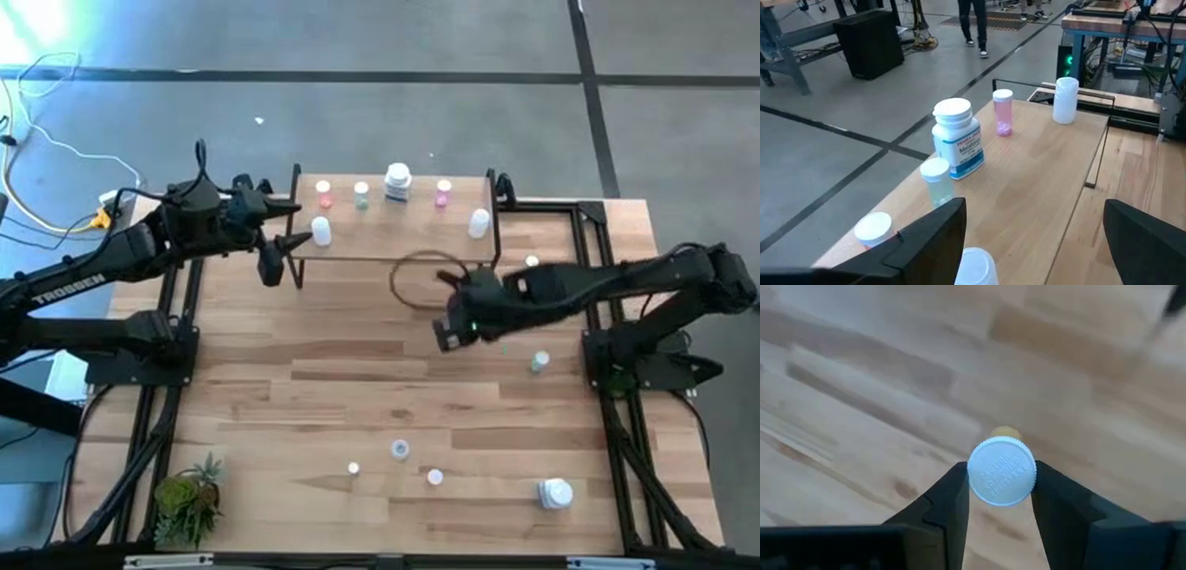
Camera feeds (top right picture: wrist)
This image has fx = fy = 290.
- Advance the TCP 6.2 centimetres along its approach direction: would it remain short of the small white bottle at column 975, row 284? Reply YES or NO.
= NO.
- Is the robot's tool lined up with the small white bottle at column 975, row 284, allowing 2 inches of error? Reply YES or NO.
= NO.
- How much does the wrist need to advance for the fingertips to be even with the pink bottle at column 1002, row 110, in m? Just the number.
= 0.294
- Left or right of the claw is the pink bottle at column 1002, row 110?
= left
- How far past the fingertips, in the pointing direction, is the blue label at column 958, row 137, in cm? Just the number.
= 20.3
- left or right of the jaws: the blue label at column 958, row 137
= left
